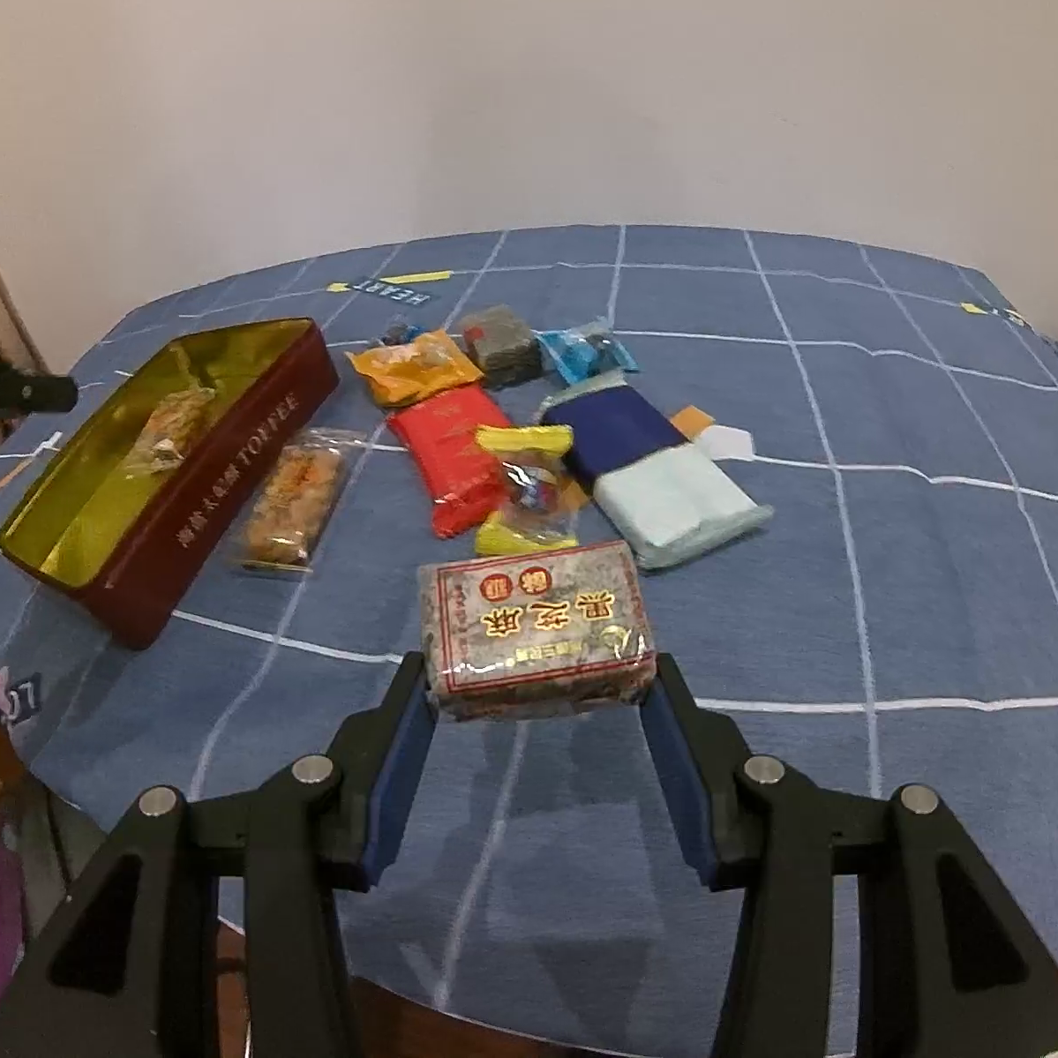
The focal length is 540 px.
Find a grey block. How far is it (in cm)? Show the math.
Position in the image: (498, 341)
Edge pixels: (470, 358), (534, 335)
Apparent span = √((534 − 470)² + (358 − 335)²) = 68 px
Real span ≈ 4.1 cm
Depth = focal length × real span ÷ apparent span = 540 × 4.1 ÷ 68 = 32.6 cm
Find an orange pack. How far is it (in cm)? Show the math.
Position in the image: (415, 366)
Edge pixels: (366, 384), (465, 354)
Apparent span = √((465 − 366)² + (384 − 354)²) = 103 px
Real span ≈ 6.4 cm
Depth = focal length × real span ÷ apparent span = 540 × 6.4 ÷ 103 = 33.6 cm
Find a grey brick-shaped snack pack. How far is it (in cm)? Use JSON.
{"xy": [532, 628], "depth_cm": 11.1}
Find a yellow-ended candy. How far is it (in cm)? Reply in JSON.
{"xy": [529, 483], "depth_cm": 22.2}
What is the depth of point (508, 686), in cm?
10.6
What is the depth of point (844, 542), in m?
0.213
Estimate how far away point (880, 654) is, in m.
0.175
